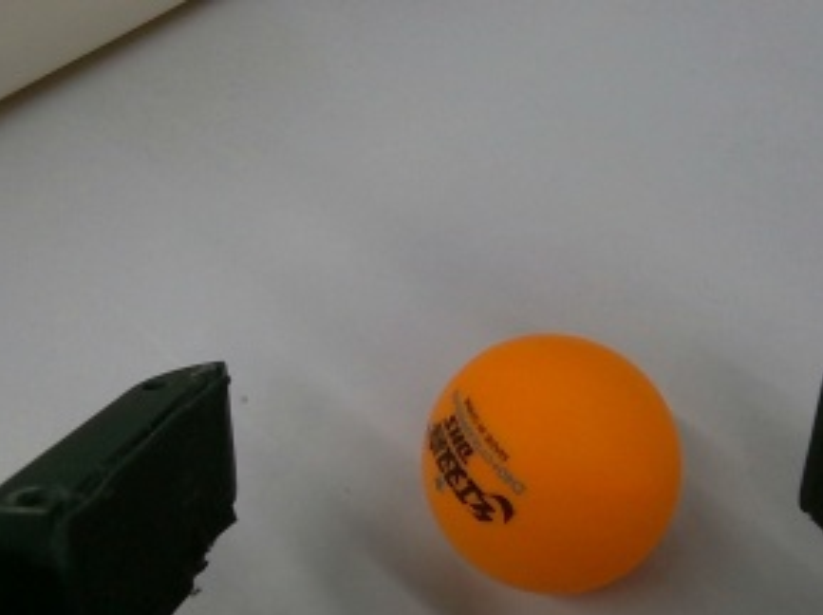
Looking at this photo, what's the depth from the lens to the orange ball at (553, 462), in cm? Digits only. 8.2
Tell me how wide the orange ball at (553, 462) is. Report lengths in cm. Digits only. 3.8
